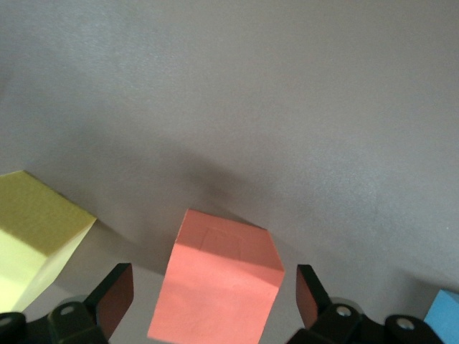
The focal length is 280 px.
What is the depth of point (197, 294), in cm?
14.9
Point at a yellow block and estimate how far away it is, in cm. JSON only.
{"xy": [44, 227], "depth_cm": 15.7}
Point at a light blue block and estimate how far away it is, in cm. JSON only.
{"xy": [442, 318], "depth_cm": 21.6}
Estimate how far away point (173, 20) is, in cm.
17.6
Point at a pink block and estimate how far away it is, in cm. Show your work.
Position in the image: (224, 277)
Opposite edges: (166, 271), (272, 302)
Span in pixels = sqrt((272 - 166)^2 + (302 - 271)^2) = 110 px
Real span ≈ 6.0 cm
Depth = focal length * real span / span in pixels = 280 * 6.0 / 110 = 15.3 cm
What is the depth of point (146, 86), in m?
0.183
